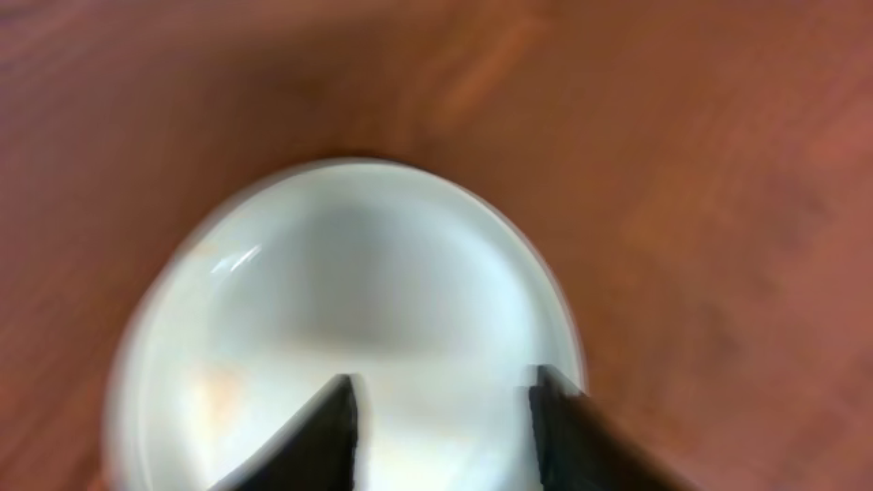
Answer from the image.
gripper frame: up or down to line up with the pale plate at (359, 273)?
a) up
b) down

b)

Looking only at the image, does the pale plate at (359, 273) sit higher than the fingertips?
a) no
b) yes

b)

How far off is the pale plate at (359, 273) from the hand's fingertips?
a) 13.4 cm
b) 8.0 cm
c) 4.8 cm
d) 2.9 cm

a)

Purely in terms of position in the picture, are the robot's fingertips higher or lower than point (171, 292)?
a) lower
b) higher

a)

